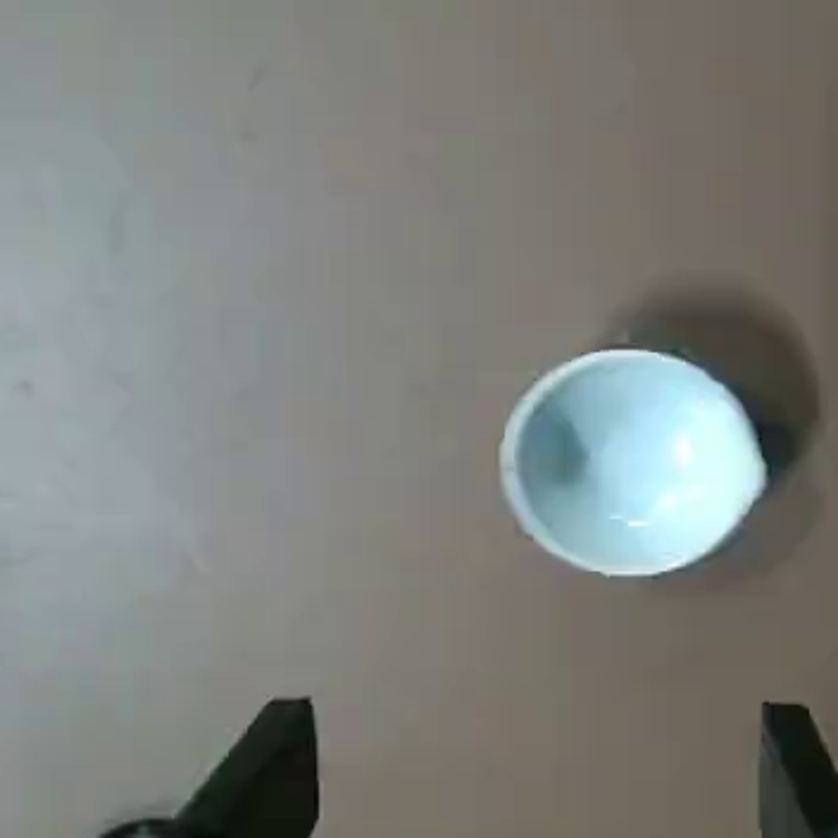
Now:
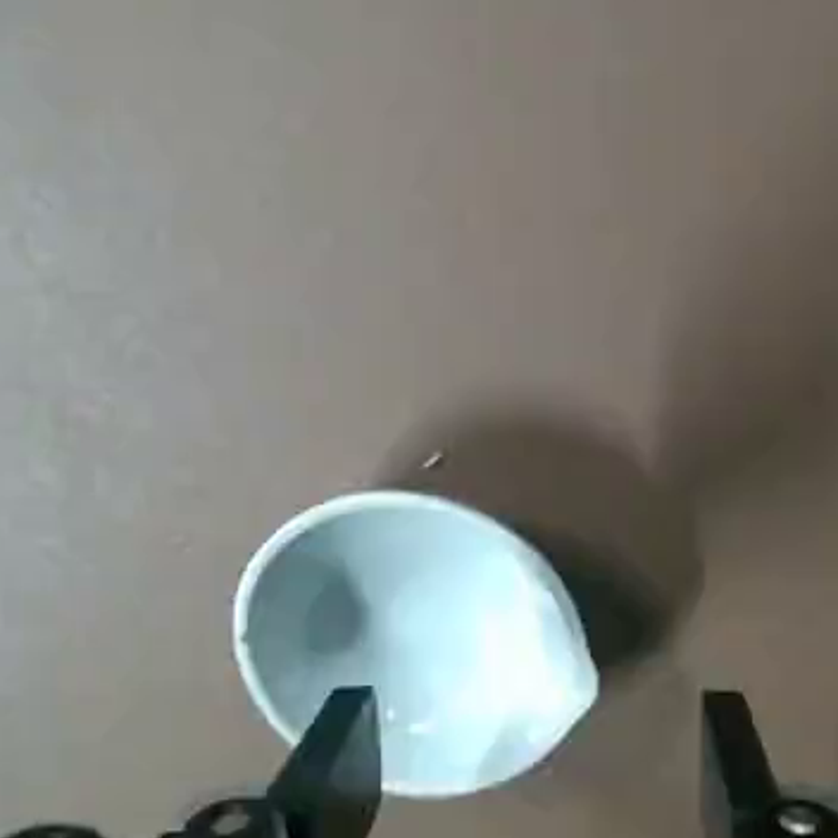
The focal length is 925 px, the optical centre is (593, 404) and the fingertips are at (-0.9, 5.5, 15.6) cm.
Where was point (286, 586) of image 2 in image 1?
[549, 422]
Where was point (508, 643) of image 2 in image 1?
[707, 454]
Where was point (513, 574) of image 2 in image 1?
[711, 399]
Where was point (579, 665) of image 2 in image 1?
[756, 468]
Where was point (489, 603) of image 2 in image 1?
[694, 426]
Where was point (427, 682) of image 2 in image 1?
[647, 487]
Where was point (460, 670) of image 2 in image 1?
[671, 476]
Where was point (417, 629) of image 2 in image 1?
[642, 449]
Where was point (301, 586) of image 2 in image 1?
[558, 423]
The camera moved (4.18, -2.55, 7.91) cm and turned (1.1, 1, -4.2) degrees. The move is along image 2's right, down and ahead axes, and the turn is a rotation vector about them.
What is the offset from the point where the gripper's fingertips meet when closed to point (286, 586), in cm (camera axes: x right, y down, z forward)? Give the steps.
Same point in image 1: (549, 422)
Lens distortion: small
Without the rotation = (549, 422) rotated by (-1.1, -1, 4.2) degrees = (531, 436)
Disparity in x = 531 − 286 = 245 px
Pixels from centre = 531 − 593 = -62 px
Depth = (focal length × move right − pixels from centre × move ahead) / disparity = (925 × 4.18 − (-62) × 7.91) / 245 = (3866.5 − (-490.42)) / 245 = 4356.92 / 245 = 17.8 cm
Right of the camera = (x − centre x) × depth / focal length = (286 − 593) × 17.8 / 925 = -5.9 cm
Down from the camera = (y − centre y) × depth / focal length = (586 − 404) × 17.8 / 925 = 3.5 cm
Offset = (right, down, depth) − fingertips = (-5.9, 3.5, 17.8) − (-0.9, 5.5, 15.6) = (-5.0, -2.0, 2.2) cm
Is that point where the fingertips would close? no
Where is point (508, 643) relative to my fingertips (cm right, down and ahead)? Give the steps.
Same point in image 1: (707, 454)
Lens distortion: small
Without the rotation = (707, 454) rotated by (-1.1, -1, 4.2) degrees = (686, 479)
Disparity in x = 686 − 508 = 178 px
Pixels from centre = 686 − 593 = 93 px
Depth = (focal length × move right − pixels from centre × move ahead) / disparity = (925 × 4.18 − 93 × 7.91) / 178 = (3866.5 − 735.63) / 178 = 3130.87 / 178 = 17.6 cm
Right of the camera = (x − centre x) × depth / focal length = (508 − 593) × 17.6 / 925 = -1.6 cm
Down from the camera = (y − centre y) × depth / focal length = (643 − 404) × 17.6 / 925 = 4.5 cm
Offset = (right, down, depth) − fingertips = (-1.6, 4.5, 17.6) − (-0.9, 5.5, 15.6) = (-0.7, -1.0, 2.0) cm
Is that point where the fingertips would close? no
